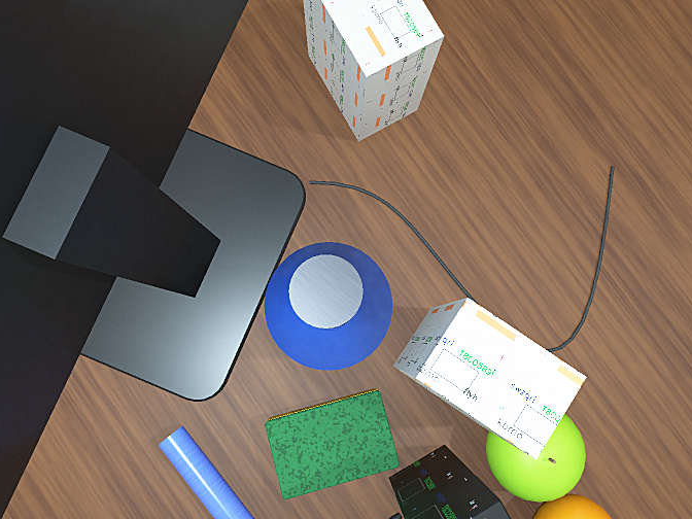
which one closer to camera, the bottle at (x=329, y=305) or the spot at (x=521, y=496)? bottle at (x=329, y=305)
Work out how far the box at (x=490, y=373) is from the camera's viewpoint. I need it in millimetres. 389
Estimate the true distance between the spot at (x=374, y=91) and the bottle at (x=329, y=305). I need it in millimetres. 259
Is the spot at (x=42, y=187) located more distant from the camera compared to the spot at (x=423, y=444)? No.
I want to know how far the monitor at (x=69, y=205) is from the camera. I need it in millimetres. 272
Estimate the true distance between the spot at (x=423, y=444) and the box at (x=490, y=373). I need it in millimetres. 173
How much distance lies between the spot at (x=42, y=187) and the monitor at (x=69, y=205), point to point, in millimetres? 14
